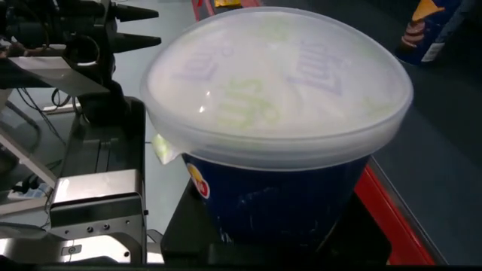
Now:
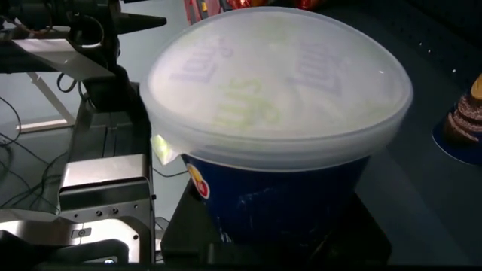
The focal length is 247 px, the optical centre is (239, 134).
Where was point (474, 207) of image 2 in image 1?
[414, 82]
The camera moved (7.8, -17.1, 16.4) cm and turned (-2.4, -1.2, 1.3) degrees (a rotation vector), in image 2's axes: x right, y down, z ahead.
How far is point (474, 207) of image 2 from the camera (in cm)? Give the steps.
Same point in image 1: (414, 82)
Lens distortion: small
Without the rotation = (414, 82) rotated by (2.4, 1.2, -1.3) degrees = (422, 66)
Shift in y = 66 - 207 = -141 px
Pixels from centre = 66 - 134 = -68 px
Depth = (focal length × move down - pixels from centre × move ahead) / shift = (247 × (-17.1) - (-68) × 16.4) / (-141) = (-4223.7 - (-1115.2)) / (-141) = -3108.5 / (-141) = 22.0 cm
